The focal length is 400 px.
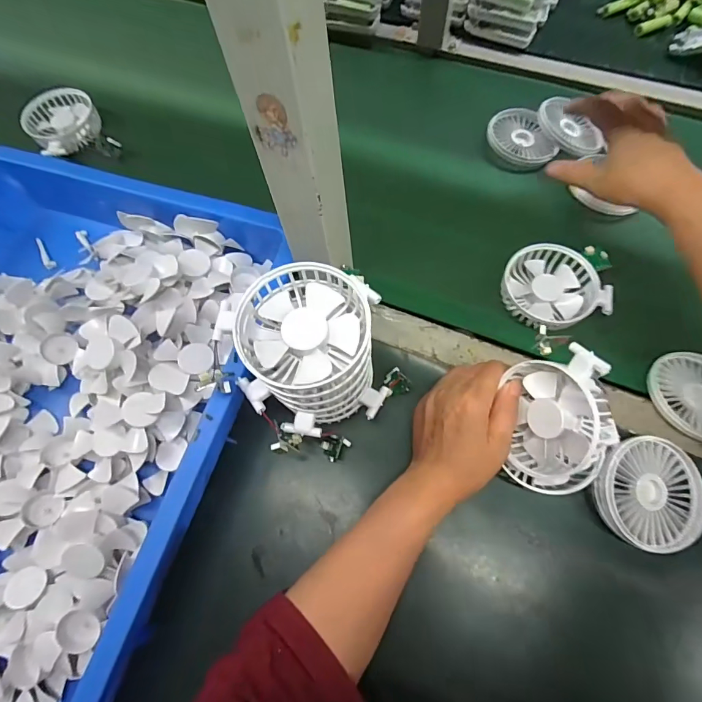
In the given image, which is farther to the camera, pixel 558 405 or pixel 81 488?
pixel 81 488

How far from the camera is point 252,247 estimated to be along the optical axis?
1.402 feet

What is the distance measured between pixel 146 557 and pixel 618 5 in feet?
2.779

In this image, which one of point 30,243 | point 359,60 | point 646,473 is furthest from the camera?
point 359,60

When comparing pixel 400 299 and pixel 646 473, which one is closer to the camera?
pixel 646 473

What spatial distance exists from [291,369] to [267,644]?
7.48 inches

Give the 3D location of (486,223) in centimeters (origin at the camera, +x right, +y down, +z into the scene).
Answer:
(16.8, -15.8, 49.8)

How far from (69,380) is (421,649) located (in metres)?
0.432

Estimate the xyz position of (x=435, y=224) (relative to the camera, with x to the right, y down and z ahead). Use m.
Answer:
(0.104, -0.157, 0.499)

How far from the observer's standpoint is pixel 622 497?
334 millimetres

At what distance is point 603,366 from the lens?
276 millimetres

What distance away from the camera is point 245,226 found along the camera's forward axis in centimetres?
41.0

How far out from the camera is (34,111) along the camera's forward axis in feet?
1.724

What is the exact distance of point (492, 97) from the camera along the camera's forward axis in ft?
1.986

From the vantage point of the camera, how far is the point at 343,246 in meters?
0.338

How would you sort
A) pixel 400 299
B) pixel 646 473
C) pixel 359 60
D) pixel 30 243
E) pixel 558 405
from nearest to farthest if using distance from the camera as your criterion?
1. pixel 558 405
2. pixel 646 473
3. pixel 400 299
4. pixel 30 243
5. pixel 359 60

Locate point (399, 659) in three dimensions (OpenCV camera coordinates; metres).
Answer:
(0.044, 0.285, 0.371)

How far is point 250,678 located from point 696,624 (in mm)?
356

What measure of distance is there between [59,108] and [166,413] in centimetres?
47.3

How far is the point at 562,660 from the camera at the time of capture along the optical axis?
0.360 m

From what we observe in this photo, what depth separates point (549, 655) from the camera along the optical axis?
365 mm

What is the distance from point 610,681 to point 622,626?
4.4cm
